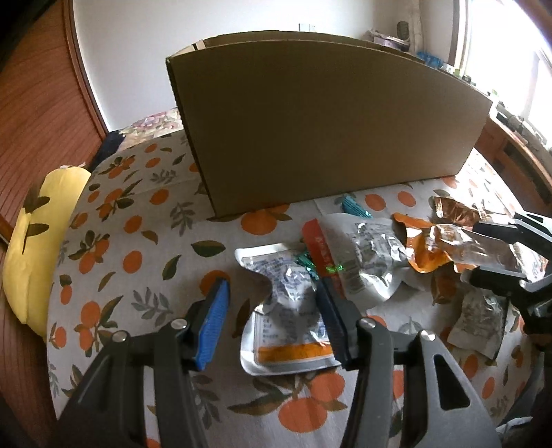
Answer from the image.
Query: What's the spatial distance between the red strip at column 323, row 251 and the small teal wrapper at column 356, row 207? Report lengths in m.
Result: about 0.055m
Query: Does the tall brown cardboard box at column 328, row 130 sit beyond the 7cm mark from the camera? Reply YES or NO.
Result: YES
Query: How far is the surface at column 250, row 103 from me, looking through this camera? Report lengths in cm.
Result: about 9.3cm
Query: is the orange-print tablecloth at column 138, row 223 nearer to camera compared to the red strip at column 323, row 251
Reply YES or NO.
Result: NO
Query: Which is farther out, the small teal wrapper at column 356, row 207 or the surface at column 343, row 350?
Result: the small teal wrapper at column 356, row 207
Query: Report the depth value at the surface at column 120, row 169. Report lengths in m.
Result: about 0.219m
